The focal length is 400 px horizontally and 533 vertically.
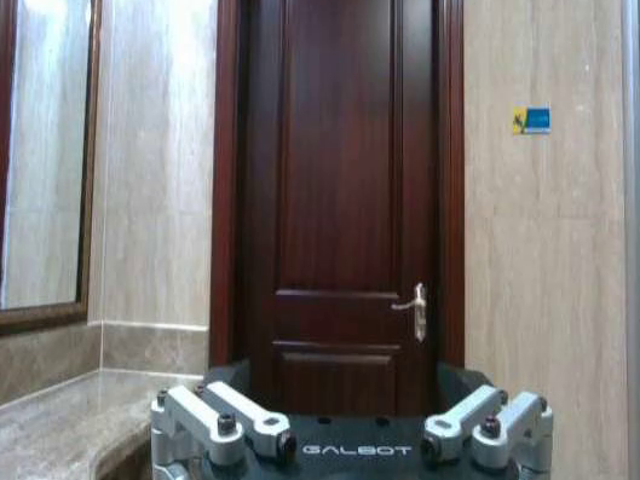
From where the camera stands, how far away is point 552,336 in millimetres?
1246

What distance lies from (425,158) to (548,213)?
42.5cm

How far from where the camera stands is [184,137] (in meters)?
1.38

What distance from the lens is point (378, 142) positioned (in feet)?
4.68

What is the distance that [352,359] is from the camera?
4.526ft

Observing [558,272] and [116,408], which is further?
[558,272]

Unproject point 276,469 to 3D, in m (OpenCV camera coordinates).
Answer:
(-0.014, 0.056, 0.127)

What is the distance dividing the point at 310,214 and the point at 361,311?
319mm

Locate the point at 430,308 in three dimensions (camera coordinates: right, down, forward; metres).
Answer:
(0.390, 0.181, 1.370)

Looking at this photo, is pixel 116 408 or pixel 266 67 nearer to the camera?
pixel 116 408

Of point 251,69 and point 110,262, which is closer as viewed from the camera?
point 110,262

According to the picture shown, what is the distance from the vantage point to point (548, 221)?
4.169 ft

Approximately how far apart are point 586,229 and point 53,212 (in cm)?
180.9

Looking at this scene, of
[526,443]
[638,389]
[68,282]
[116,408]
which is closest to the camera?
[526,443]

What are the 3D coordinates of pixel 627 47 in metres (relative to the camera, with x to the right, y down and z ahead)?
(1.019, -0.478, 1.272)

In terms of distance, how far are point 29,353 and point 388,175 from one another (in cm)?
115.4

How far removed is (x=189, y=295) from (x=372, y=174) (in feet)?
2.34

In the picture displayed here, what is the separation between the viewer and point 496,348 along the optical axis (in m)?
1.25

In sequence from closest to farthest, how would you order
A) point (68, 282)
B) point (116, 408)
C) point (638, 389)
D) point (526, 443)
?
1. point (526, 443)
2. point (116, 408)
3. point (638, 389)
4. point (68, 282)

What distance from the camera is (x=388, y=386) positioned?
4.477 ft

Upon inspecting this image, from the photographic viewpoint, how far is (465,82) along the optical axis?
1323 millimetres

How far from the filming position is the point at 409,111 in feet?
4.65

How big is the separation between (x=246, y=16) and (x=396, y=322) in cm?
100.8
